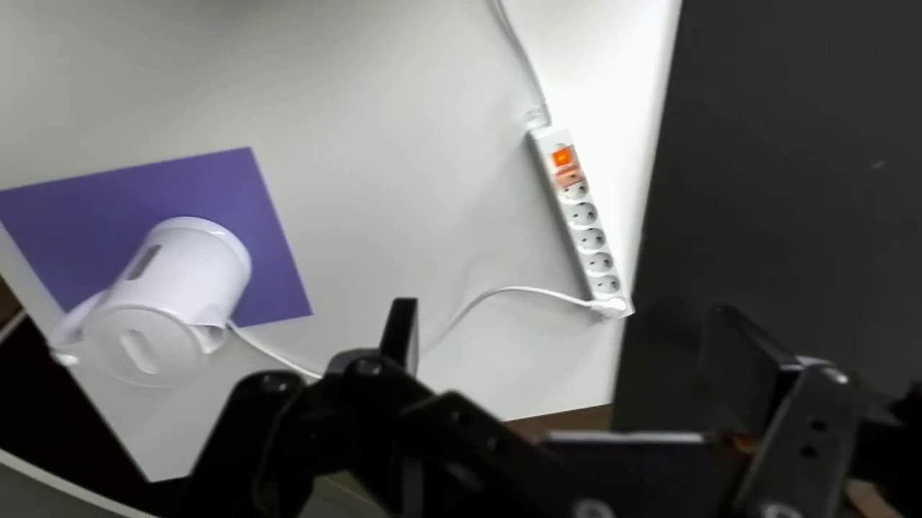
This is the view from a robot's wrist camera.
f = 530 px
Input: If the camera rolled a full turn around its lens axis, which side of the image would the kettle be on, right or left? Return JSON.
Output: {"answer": "left"}
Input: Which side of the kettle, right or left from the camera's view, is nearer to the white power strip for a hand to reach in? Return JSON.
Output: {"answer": "right"}
